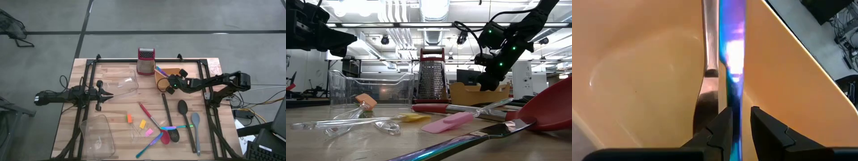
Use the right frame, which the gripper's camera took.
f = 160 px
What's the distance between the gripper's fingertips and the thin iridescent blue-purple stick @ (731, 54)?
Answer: 0.042m
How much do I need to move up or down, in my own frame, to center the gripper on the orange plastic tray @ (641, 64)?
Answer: Up by 0.026m
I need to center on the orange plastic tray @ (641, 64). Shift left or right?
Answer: Left
